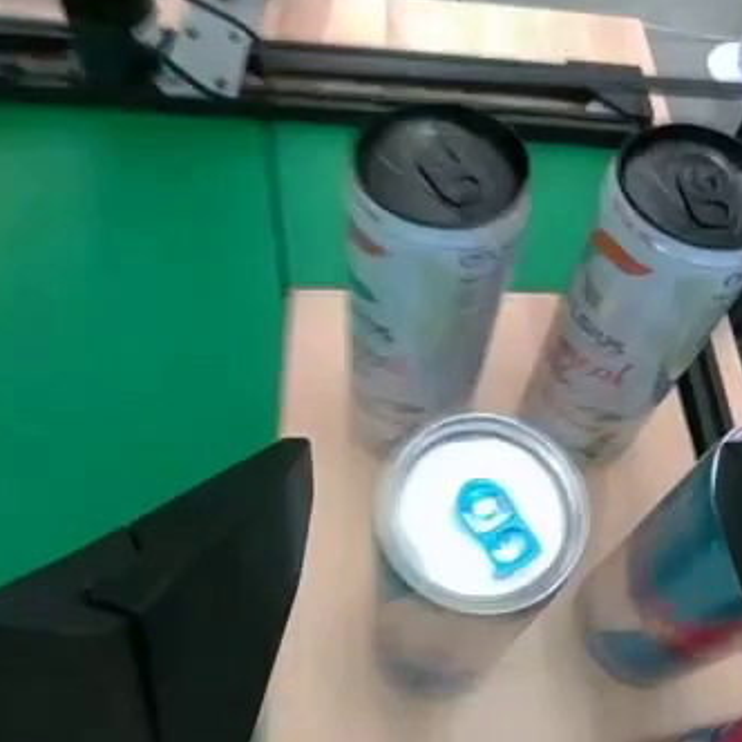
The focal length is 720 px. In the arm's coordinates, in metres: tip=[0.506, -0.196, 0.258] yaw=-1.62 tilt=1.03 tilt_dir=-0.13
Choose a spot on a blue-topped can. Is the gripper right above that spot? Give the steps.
Blue-topped can: pixel (479, 512)
Where the gripper would land: (448, 625)
Gap right in the image ≈ 0.008 m
Gap up in the image ≈ 0.026 m
Image right, in the arm's axes = (cos(yaw), sin(yaw)) = (cos(-1.62), sin(-1.62)) = (-0.049, -0.999)
Image up, in the arm's axes = (-sin(yaw), cos(yaw)) = (0.999, -0.049)
Move = gap right × image right + gap up × image up = 0.008 × (-0.049, -0.999) + 0.026 × (0.999, -0.049) = (0.026, -0.009) m
New position = tip + move = (0.506, -0.196) + (0.026, -0.009) = (0.532, -0.205) m
Distance to move = √(0.026² + (-0.009)²) = 0.028 m
Lined up (within 0.02 m)? 0.028 ≥ 0.02, so no
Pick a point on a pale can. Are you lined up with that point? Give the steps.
Pale can: pixel (439, 155)
Where the gripper would land: (448, 625)
Gap right in the image ≈ -0.007 m
Gap up in the image ≈ 0.132 m
Image right, in the arm's axes = (cos(yaw), sin(yaw)) = (cos(-1.62), sin(-1.62)) = (-0.049, -0.999)
Image up, in the arm's axes = (-sin(yaw), cos(yaw)) = (0.999, -0.049)
Move = gap right × image right + gap up × image up = -0.007 × (-0.049, -0.999) + 0.132 × (0.999, -0.049) = (0.132, 0.001) m
New position = tip + move = (0.506, -0.196) + (0.132, 0.001) = (0.638, -0.195) m
Distance to move = √(0.132² + 0.001²) = 0.132 m
Lined up (within 0.02 m)? 0.132 ≥ 0.02, so no
